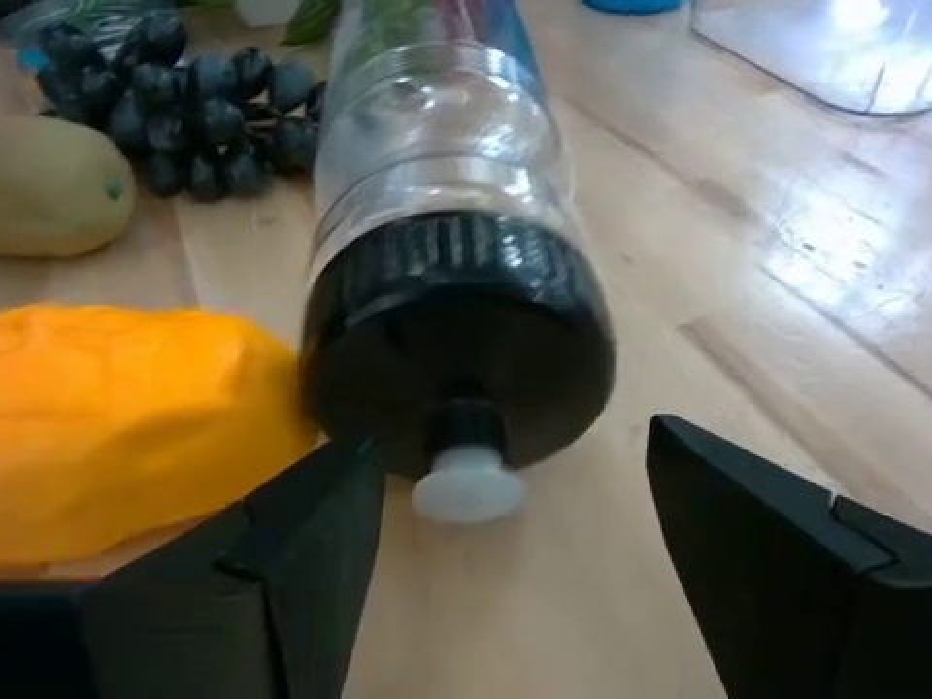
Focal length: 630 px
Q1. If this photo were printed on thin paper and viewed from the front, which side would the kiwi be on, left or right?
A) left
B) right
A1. A) left

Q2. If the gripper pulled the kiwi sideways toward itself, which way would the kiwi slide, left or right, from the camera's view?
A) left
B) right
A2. B) right

